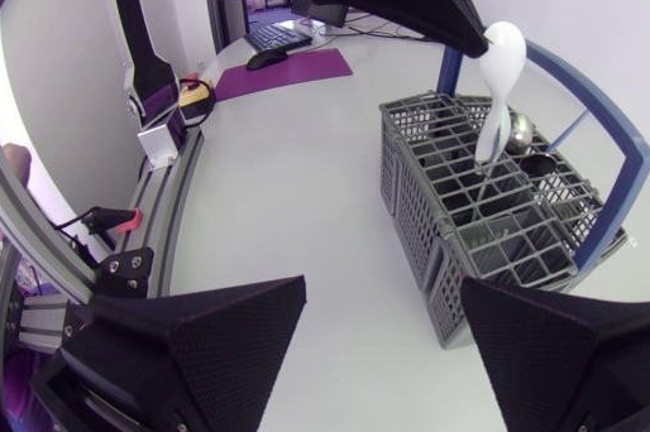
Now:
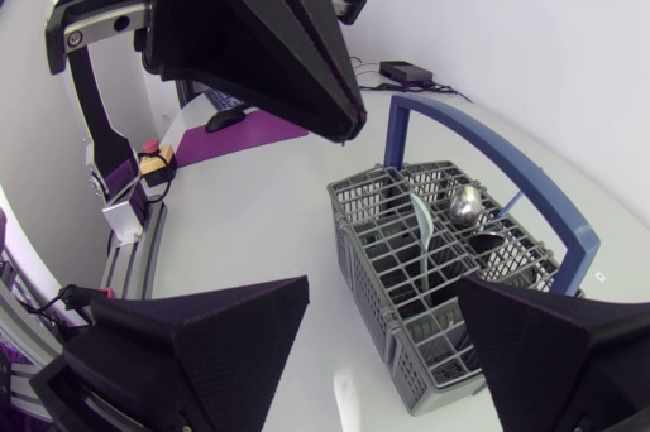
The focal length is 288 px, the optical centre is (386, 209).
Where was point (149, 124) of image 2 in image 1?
[183, 72]
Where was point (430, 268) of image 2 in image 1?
[484, 180]
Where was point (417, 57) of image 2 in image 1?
hidden
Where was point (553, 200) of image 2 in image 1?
[611, 109]
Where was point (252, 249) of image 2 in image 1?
[291, 174]
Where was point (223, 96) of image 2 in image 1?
[264, 39]
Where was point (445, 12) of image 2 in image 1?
out of view
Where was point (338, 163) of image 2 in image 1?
[382, 101]
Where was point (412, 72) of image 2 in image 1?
hidden
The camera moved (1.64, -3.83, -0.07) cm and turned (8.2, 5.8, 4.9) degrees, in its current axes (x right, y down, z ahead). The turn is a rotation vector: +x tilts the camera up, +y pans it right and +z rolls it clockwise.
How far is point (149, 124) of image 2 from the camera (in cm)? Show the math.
In image 1: (183, 72)
Lens distortion: too large to triangulate
Depth by eye ~ 200.0 cm
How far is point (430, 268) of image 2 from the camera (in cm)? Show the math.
In image 1: (484, 180)
Lens distortion: small
Without the rotation = (484, 180) rotated by (-8.2, -5.8, -4.9) degrees = (451, 215)
Shift in y = 215 - 268 = -53 px
Pixels from centre = 215 - 209 = 6 px
Depth = (focal length * move down - pixels from centre * move ahead) / shift = (288 * (-3.83) - 6 * (-0.07)) / (-53) = (-1103.04 - (-0.42)) / (-53) = -1102.62 / (-53) = 20.8 cm
